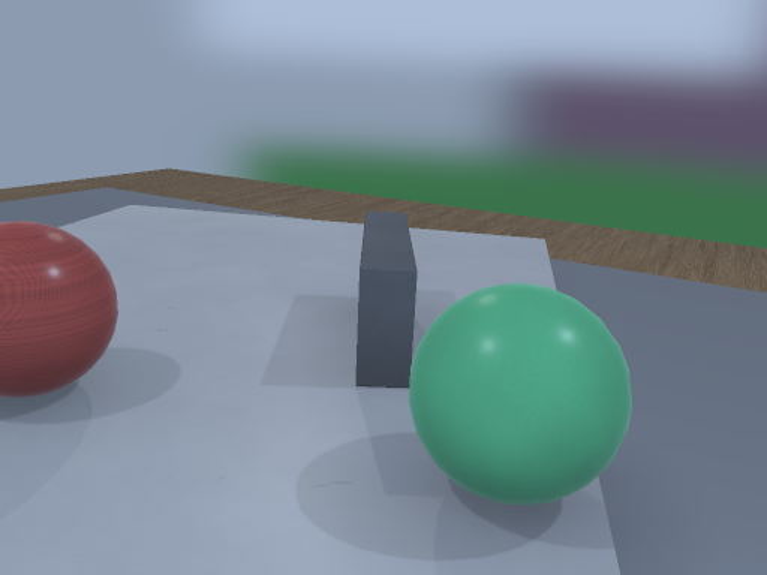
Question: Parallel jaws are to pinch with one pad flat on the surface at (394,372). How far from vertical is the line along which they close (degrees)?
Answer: 90

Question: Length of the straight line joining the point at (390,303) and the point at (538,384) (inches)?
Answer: 4

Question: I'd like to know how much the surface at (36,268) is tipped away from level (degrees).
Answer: 50

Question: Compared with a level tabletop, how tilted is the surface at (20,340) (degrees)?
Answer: 90

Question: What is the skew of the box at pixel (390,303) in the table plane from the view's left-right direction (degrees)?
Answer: 90

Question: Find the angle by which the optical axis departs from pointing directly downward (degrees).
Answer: 73

